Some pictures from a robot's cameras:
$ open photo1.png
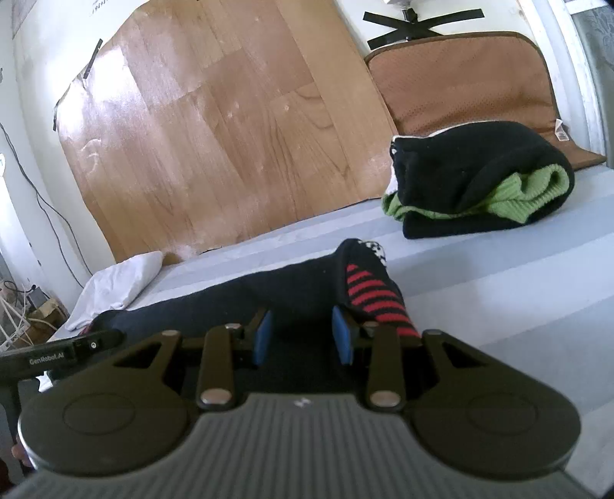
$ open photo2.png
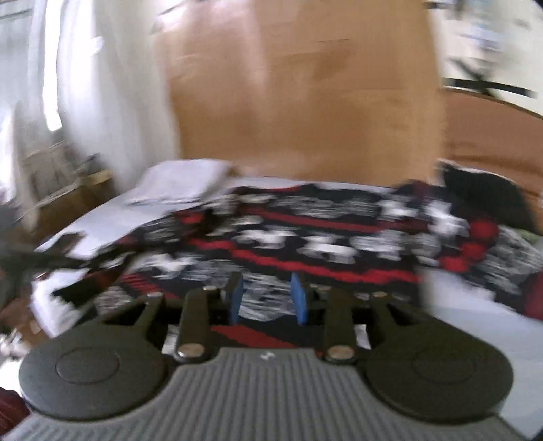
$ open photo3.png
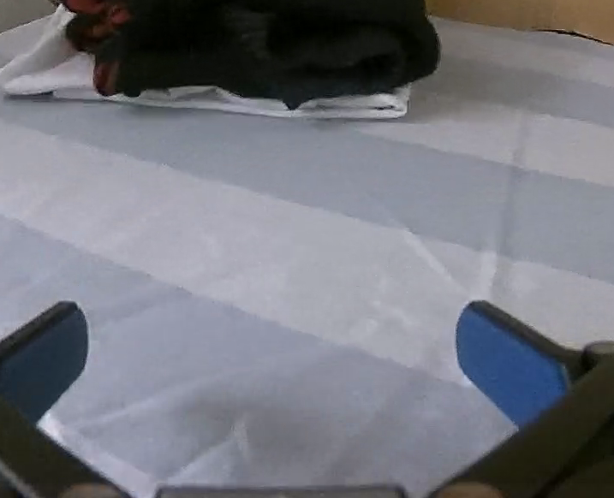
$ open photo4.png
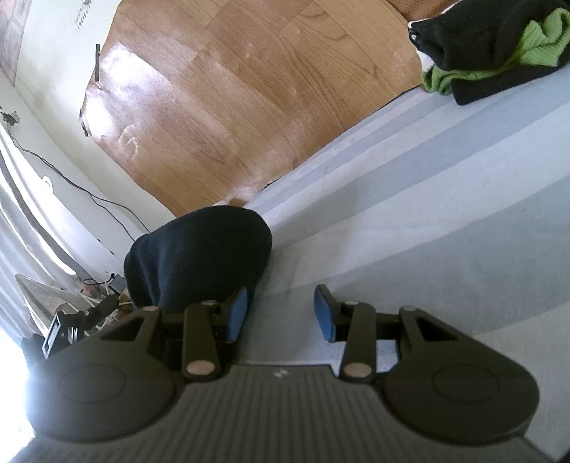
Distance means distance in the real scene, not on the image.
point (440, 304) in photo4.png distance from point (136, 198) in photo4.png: 34.9 inches
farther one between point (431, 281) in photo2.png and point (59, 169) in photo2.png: point (59, 169) in photo2.png
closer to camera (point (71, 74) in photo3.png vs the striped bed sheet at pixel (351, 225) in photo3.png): the striped bed sheet at pixel (351, 225) in photo3.png
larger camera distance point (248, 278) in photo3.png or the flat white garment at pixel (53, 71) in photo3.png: the flat white garment at pixel (53, 71) in photo3.png
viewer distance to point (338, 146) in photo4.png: 16.4 inches
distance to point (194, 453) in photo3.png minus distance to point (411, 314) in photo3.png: -1.5 inches
